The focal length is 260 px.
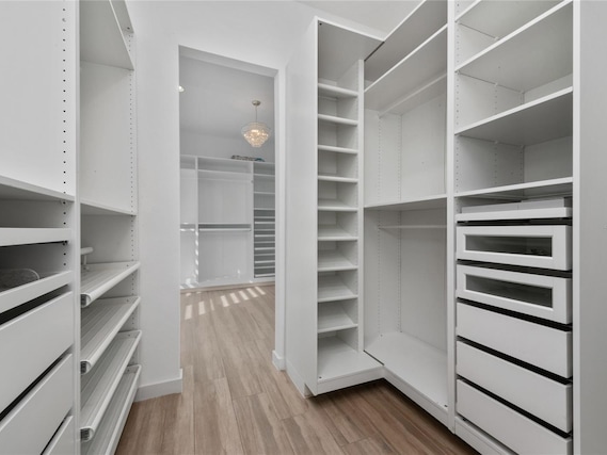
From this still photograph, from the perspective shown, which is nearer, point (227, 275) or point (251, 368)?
point (251, 368)

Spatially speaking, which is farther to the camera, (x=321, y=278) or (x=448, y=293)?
(x=321, y=278)

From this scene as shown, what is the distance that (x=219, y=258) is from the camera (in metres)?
4.69

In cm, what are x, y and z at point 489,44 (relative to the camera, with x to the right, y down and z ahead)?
(100, -99, 143)

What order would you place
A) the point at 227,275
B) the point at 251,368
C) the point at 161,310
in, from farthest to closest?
the point at 227,275
the point at 251,368
the point at 161,310

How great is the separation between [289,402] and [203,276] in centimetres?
336

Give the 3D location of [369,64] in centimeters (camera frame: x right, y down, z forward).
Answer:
(51, -126, 204)

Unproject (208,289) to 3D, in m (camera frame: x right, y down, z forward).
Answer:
(-1.62, 1.05, 4.45)

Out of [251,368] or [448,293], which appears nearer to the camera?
[448,293]

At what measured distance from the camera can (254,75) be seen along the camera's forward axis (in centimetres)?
303

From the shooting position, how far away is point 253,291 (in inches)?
172

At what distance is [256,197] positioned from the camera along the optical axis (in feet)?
15.8

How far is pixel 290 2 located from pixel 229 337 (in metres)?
3.01

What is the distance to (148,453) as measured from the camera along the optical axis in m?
1.27

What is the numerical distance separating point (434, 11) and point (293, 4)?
1.16m

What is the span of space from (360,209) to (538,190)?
3.03ft

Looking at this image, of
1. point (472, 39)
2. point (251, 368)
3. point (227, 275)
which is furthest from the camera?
point (227, 275)

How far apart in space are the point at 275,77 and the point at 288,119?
45cm

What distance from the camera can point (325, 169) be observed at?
2.09 metres

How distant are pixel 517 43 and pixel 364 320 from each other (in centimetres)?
192

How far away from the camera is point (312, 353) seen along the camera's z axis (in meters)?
1.60

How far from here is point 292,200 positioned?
1.91 metres

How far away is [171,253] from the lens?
68.2 inches
